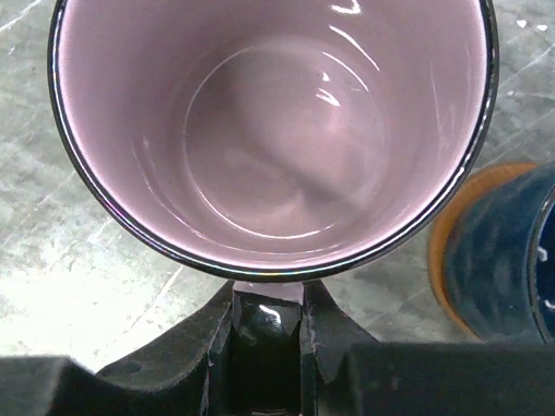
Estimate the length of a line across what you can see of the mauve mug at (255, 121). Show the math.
Physical span ≈ 8.5 cm
Endpoints: (57, 121), (487, 121)
Apparent span = 487 − 57 = 430 px
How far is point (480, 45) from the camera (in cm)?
9.4
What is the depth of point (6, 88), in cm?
22.4
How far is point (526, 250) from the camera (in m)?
0.143
